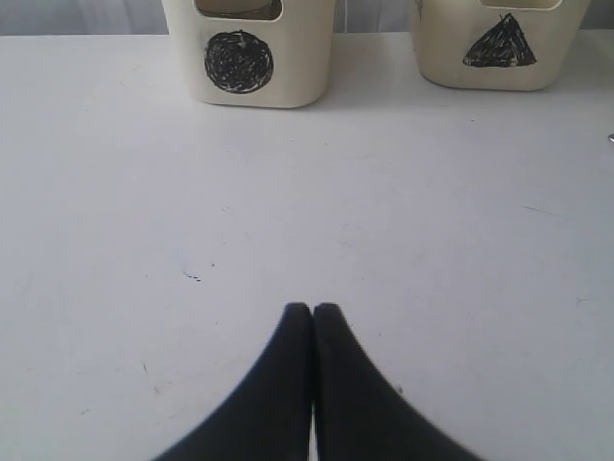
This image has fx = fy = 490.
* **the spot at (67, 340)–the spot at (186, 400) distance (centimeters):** 9
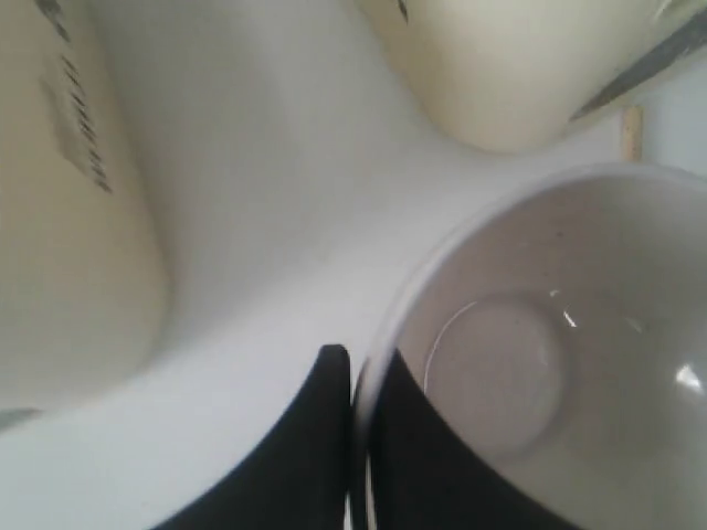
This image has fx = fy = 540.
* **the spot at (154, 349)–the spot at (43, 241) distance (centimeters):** 10
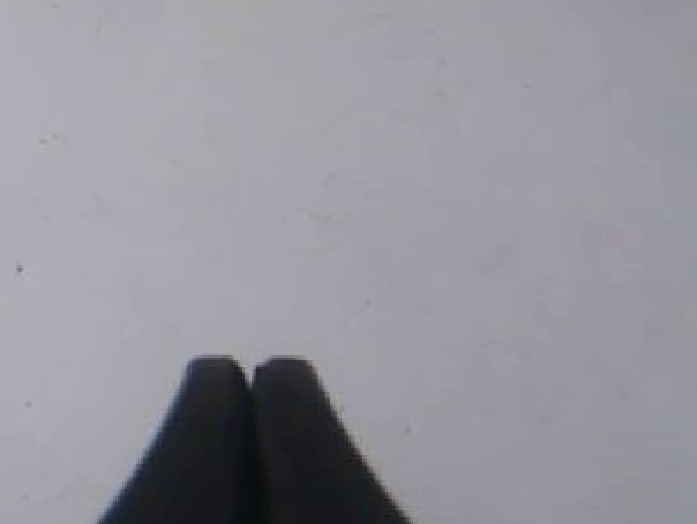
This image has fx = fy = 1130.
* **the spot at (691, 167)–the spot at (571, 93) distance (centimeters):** 5
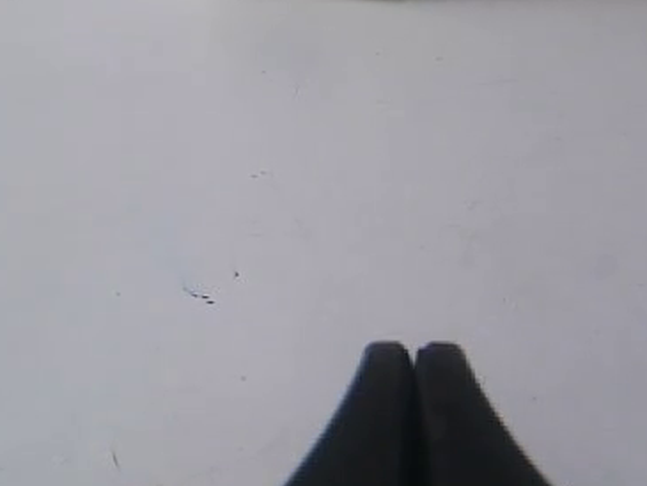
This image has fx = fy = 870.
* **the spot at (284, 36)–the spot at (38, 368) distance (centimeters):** 23
